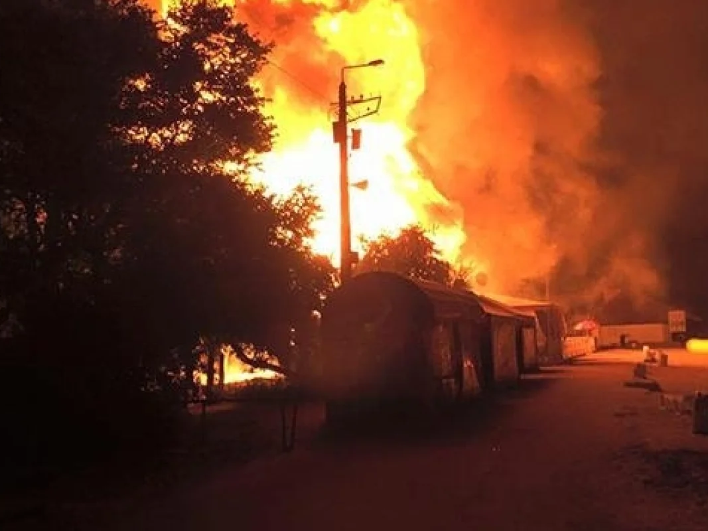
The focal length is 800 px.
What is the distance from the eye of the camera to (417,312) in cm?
1869

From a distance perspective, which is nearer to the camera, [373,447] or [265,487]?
[265,487]

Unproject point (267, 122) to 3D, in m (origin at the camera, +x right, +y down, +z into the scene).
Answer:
(-2.30, -3.81, 21.27)

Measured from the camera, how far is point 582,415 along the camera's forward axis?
19.0 m

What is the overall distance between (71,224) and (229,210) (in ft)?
11.3

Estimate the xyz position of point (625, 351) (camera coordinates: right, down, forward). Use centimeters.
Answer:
(2375, 752, 7005)

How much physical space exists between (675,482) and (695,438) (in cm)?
434

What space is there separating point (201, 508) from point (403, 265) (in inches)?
1067

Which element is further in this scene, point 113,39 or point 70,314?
point 113,39

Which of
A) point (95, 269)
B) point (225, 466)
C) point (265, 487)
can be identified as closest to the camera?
point (265, 487)

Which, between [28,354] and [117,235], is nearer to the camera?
[28,354]

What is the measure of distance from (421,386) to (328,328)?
2.55 m

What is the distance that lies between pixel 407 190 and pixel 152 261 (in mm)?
27918

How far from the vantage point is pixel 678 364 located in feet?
140

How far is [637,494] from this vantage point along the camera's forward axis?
33.1 feet

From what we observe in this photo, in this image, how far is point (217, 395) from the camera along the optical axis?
25.7 meters

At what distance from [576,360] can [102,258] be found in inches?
1637

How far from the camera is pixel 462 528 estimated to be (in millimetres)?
8497

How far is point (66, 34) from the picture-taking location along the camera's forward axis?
1428cm

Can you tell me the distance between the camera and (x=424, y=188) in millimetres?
45113

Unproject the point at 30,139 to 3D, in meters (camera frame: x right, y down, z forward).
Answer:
(-5.57, -2.18, 13.75)

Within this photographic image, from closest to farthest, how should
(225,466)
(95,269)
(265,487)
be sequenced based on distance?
(265,487), (225,466), (95,269)

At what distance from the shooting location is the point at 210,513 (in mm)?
9539
